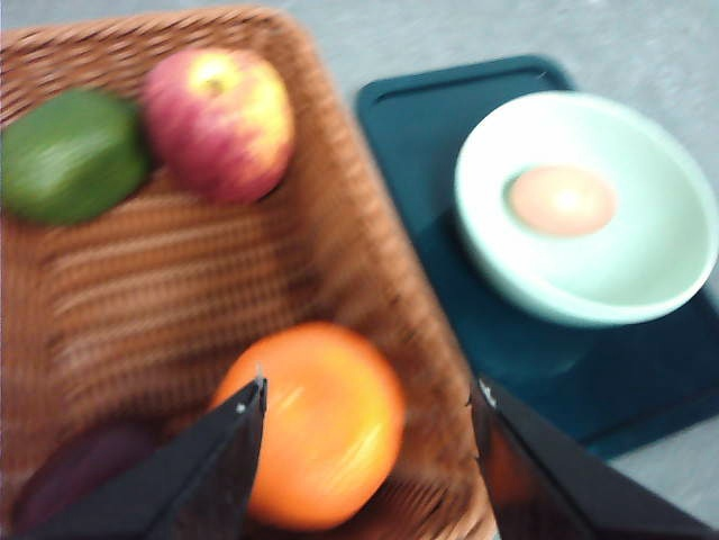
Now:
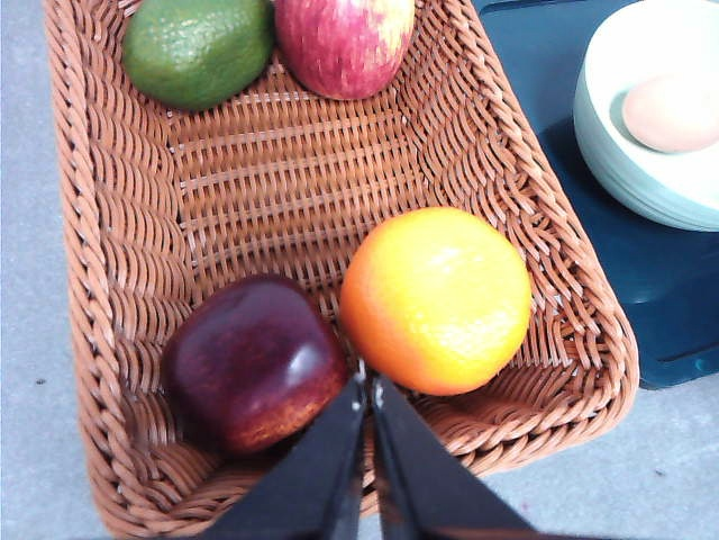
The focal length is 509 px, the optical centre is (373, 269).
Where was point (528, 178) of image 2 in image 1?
[397, 294]
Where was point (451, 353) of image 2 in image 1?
[304, 498]
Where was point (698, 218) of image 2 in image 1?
[571, 317]
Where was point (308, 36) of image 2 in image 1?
[177, 155]
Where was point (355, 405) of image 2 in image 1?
on the gripper
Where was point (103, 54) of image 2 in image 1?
out of view
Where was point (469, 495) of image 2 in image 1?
on the gripper
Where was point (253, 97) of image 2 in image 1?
[136, 204]
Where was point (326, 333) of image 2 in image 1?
hidden
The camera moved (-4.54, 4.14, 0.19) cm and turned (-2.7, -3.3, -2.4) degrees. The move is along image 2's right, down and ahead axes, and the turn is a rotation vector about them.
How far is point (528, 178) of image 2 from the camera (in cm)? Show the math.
In image 1: (397, 294)
Lens distortion: small
Corrected for the turn = (397, 294) rotated by (2.7, 3.3, 2.4) degrees = (426, 272)
Disparity in x = 426 - 528 = -102 px
Pixels from centre = 426 - 373 = 53 px
Depth = (focal length × move right - pixels from centre × move ahead) / disparity = (509 × (-4.54) - 53 × 0.19) / (-102) = (-2310.86 - 10.07) / (-102) = -2320.93 / (-102) = 22.8 cm
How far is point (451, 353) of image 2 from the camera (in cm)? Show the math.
In image 1: (304, 498)
Lens distortion: small
Corrected for the turn = (304, 498) rotated by (2.7, 3.3, 2.4) degrees = (326, 466)
Disparity in x = 326 - 451 = -125 px
Pixels from centre = 326 - 373 = -47 px
Depth = (focal length × move right - pixels from centre × move ahead) / disparity = (509 × (-4.54) - (-47) × 0.19) / (-125) = (-2310.86 - (-8.93)) / (-125) = -2301.93 / (-125) = 18.4 cm
